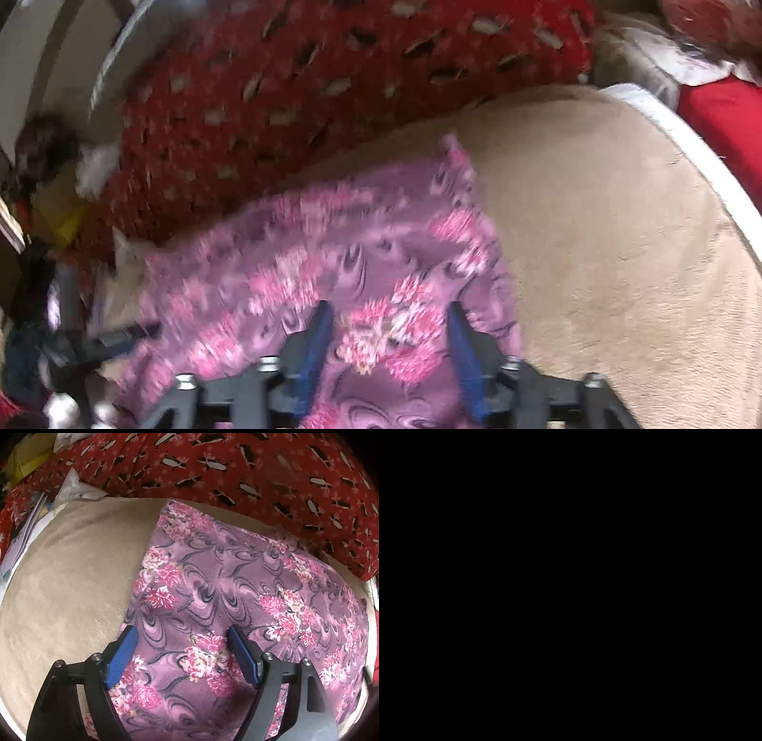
Q1. Which one's nearer, the red patterned fabric @ (237, 468) or the surface at (224, 529)?
A1. surface at (224, 529)

Q2. Pick the farther one: the surface at (167, 597) or the surface at (293, 521).
A2. surface at (293, 521)

Q3. distance from camera to the surface at (222, 511)? Use millimeters. Digits only.
A3. 200

Q4. From the camera's point of view, is the surface at (160, 699) or the surface at (83, 491) farther away?
A4. surface at (83, 491)

